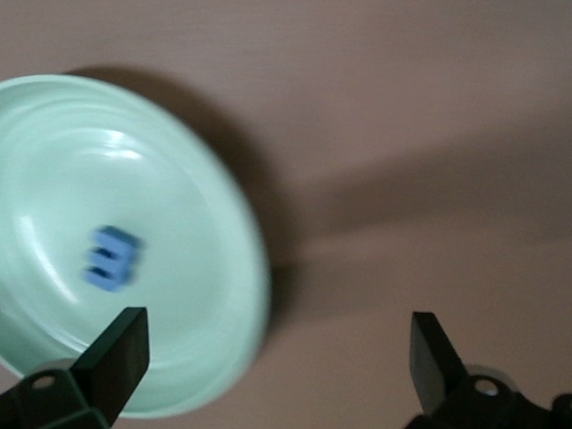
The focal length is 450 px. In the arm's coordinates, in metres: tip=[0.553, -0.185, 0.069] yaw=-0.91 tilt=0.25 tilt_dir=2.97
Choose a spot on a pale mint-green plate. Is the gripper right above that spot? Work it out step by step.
Pale mint-green plate: at (50, 159)
Where the gripper would land: (315, 246)
Error right in the picture ≈ -0.147 m
Error up in the picture ≈ 0.046 m
Picture right, in the arm's axes = (cos(yaw), sin(yaw)) = (cos(-0.91), sin(-0.91)) = (0.614, -0.790)
Picture up, in the arm's axes = (-sin(yaw), cos(yaw)) = (0.790, 0.614)
Move = error right × picture right + error up × picture up = -0.147 × (0.614, -0.790) + 0.046 × (0.790, 0.614) = (-0.054, 0.144) m
Goal = tip + move = (0.553, -0.185) + (-0.054, 0.144) = (0.499, -0.041) m
Length of the move = √((-0.054)² + 0.144²) = 0.154 m
Lined up (within 0.02 m)? 0.154 ≥ 0.02, so no
